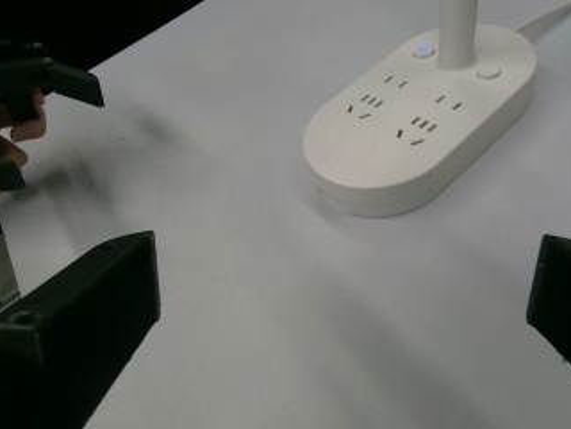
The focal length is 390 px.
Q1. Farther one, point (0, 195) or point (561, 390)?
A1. Point (0, 195).

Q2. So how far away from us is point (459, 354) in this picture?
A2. About 18.3 centimetres.

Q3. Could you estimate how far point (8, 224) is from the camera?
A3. About 36.1 centimetres.

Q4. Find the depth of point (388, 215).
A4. About 23.6 centimetres.

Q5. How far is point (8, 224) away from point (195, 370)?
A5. About 25.6 centimetres.

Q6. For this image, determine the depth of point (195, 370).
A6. About 22.2 centimetres.

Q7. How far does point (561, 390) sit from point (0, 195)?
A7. About 47.4 centimetres.

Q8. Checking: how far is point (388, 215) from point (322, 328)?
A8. About 7.9 centimetres.

